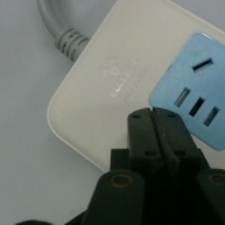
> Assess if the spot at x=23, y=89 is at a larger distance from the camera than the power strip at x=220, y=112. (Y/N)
Y
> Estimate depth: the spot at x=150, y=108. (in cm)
11.3 cm
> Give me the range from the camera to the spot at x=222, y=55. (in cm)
10.7 cm
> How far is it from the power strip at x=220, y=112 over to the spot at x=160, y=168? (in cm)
4.4 cm
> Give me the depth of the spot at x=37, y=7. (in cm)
15.8 cm
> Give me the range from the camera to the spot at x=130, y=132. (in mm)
85 mm
